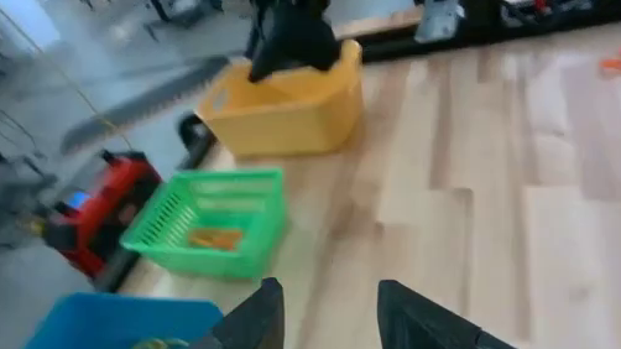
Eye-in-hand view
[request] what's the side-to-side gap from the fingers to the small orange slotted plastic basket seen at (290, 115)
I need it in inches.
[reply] left 0.7 inches
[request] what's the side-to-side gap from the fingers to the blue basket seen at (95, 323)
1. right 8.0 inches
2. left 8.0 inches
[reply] 2. left 8.0 inches
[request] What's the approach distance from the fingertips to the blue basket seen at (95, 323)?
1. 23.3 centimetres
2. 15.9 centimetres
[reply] 1. 23.3 centimetres
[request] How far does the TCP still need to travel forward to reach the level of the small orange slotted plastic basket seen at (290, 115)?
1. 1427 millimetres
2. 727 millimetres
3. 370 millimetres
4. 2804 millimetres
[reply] 3. 370 millimetres
